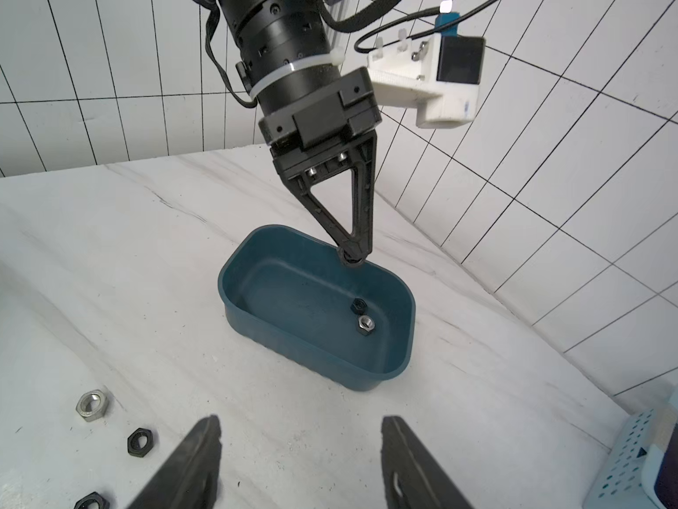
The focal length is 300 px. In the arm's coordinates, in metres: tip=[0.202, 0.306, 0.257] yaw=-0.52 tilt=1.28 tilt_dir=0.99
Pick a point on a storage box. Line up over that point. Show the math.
Storage box: pixel (302, 346)
Spot straight below the gripper: below the picture
Offset right in the picture: about 0.038 m
Offset up in the picture: about 0.149 m
Picture right, in the arm's axes = (cos(yaw), sin(yaw)) = (cos(-0.52), sin(-0.52)) = (0.868, -0.497)
Picture up, in the arm's axes = (-sin(yaw), cos(yaw)) = (0.497, 0.868)
Move = offset right * picture right + offset up * picture up = 0.038 * (0.868, -0.497) + 0.149 * (0.497, 0.868) = (0.107, 0.110) m
New position = tip + move = (0.202, 0.306) + (0.107, 0.110) = (0.309, 0.416) m
Distance to move = sqrt(0.107^2 + 0.110^2) = 0.153 m
Lined up to begin with (within 0.02 m)? 0.153 >= 0.02, so no
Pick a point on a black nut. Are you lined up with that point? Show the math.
Black nut: pixel (351, 263)
Spot straight below the gripper: below the picture
Offset right in the picture: about 0.048 m
Offset up in the picture: about 0.135 m
Picture right, in the arm's axes = (cos(yaw), sin(yaw)) = (cos(-0.52), sin(-0.52)) = (0.868, -0.497)
Picture up, in the arm's axes = (-sin(yaw), cos(yaw)) = (0.497, 0.868)
Move = offset right * picture right + offset up * picture up = 0.048 * (0.868, -0.497) + 0.135 * (0.497, 0.868) = (0.109, 0.093) m
New position = tip + move = (0.202, 0.306) + (0.109, 0.093) = (0.311, 0.399) m
Distance to move = sqrt(0.109^2 + 0.093^2) = 0.143 m
Lined up (within 0.02 m)? 0.143 >= 0.02, so no
